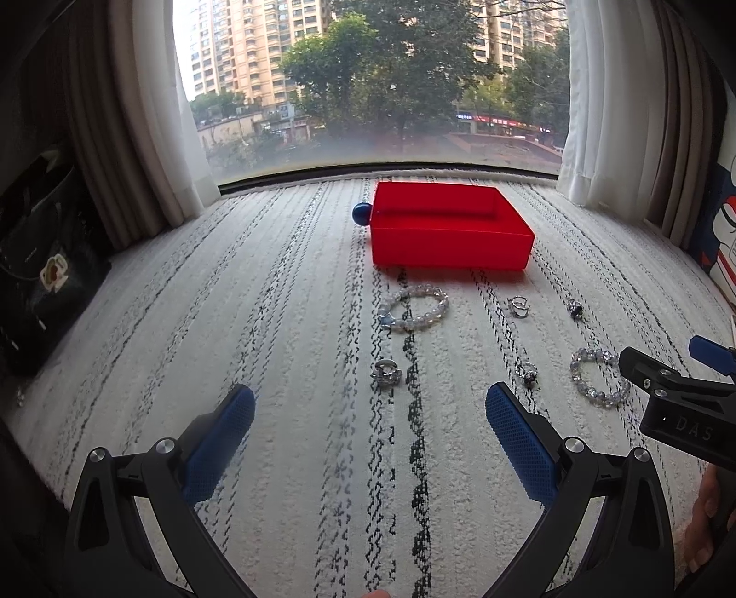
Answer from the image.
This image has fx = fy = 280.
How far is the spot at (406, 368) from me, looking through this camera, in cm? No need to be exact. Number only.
23

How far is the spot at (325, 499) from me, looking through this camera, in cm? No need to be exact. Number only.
16

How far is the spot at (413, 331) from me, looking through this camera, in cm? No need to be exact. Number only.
26

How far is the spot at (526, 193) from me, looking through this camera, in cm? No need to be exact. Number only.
55

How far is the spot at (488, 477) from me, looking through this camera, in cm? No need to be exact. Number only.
16

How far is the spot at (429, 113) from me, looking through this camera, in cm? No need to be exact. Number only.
55

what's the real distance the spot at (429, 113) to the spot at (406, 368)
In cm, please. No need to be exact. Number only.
62

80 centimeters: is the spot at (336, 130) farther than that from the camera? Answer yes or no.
No

